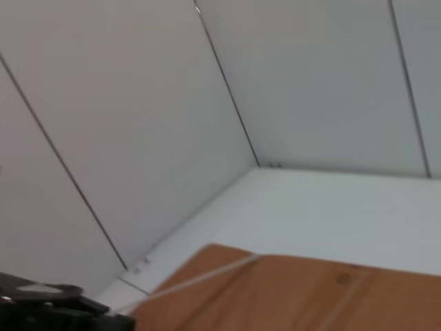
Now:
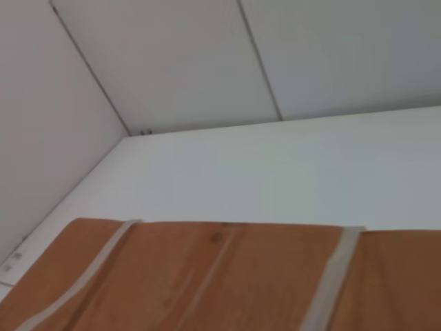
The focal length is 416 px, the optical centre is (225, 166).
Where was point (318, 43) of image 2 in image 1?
out of view
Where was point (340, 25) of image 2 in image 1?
out of view
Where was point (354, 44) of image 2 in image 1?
out of view
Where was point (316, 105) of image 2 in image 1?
out of view
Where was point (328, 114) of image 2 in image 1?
out of view
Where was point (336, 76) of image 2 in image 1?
out of view
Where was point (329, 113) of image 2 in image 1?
out of view
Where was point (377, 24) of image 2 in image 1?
out of view
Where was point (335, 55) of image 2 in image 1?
out of view
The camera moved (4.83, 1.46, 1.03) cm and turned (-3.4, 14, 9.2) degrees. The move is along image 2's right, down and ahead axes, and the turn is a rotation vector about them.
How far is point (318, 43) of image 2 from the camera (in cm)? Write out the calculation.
Same point in image 1: out of view, so can't triangulate
Depth by eye ≈ 55.9 cm
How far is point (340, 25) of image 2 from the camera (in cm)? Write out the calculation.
Same point in image 1: out of view, so can't triangulate
Depth by eye ≈ 53.0 cm
